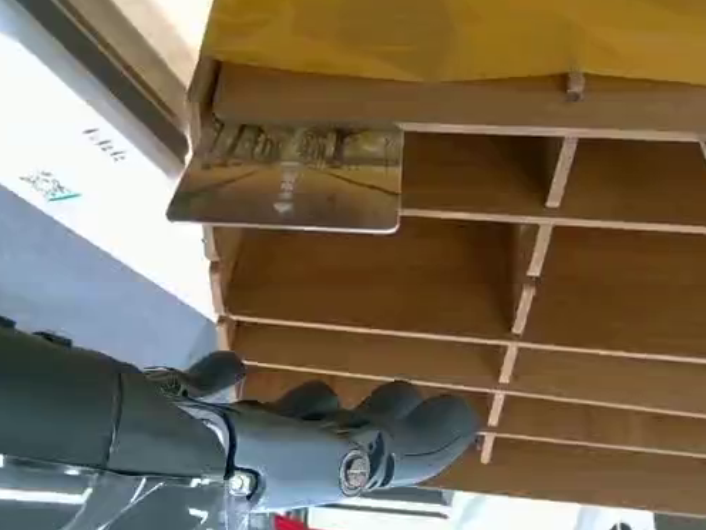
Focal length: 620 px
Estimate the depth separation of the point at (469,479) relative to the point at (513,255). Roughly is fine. ~0.04 m
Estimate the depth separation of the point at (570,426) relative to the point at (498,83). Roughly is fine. ~0.08 m
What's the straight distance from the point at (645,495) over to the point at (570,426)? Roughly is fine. ~0.05 m
